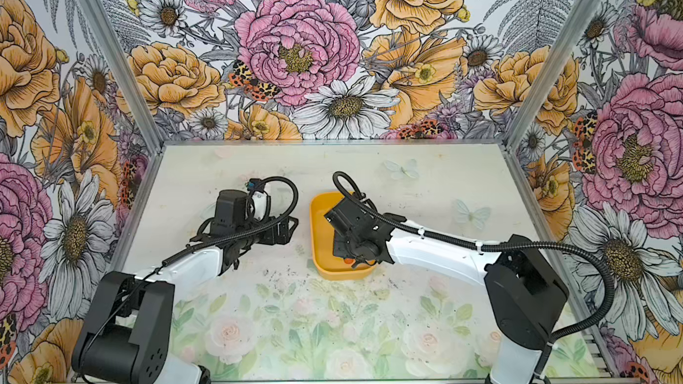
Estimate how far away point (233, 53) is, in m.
1.03
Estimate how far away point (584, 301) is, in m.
0.95
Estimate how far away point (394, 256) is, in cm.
63.5
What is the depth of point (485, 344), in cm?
83.7
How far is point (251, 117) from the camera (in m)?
1.21
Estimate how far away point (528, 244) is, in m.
0.50
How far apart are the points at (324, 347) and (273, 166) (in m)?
0.56
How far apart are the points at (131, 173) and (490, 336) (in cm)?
106.7
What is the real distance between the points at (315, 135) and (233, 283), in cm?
56.2
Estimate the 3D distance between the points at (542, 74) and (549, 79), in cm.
2.5
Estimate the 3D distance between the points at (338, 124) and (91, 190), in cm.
72.9
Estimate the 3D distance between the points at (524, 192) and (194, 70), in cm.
106.0
